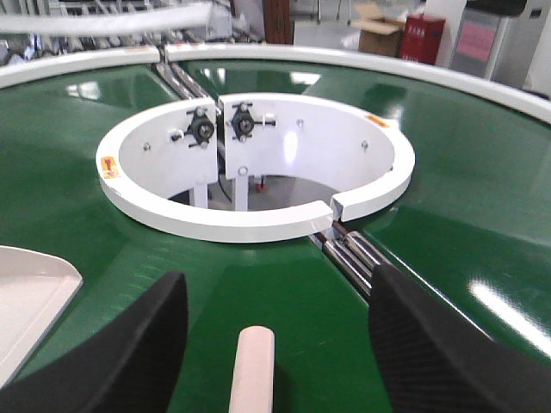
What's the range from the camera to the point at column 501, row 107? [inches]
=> Approx. 50.1 in
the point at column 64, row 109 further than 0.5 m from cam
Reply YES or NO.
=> YES
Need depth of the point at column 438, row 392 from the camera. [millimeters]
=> Approx. 76 mm
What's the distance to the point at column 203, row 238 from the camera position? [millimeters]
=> Approx. 659 mm
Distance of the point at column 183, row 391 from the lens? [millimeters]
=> Approx. 452 mm
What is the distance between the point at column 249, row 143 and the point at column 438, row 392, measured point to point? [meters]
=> Approx. 1.120 m
